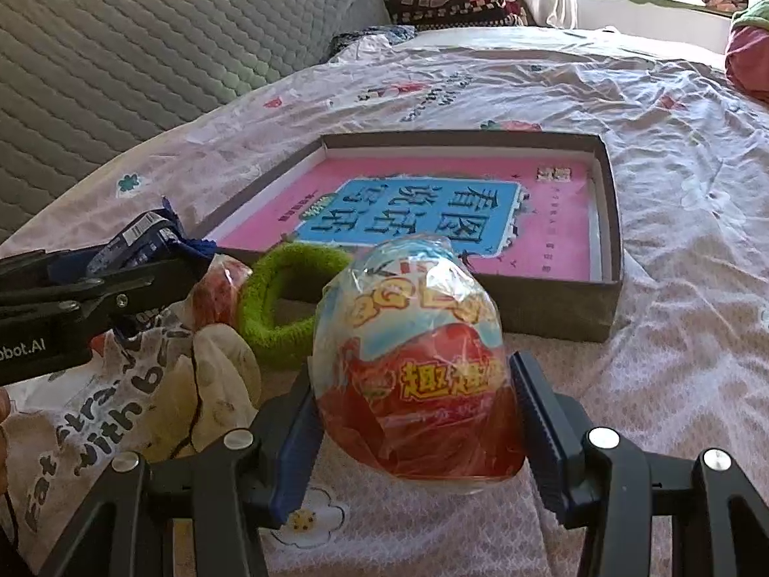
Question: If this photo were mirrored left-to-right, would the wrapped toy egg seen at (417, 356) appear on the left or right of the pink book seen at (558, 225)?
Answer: right

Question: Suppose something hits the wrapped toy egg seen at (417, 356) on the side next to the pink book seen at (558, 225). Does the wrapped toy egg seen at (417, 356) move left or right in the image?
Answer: left

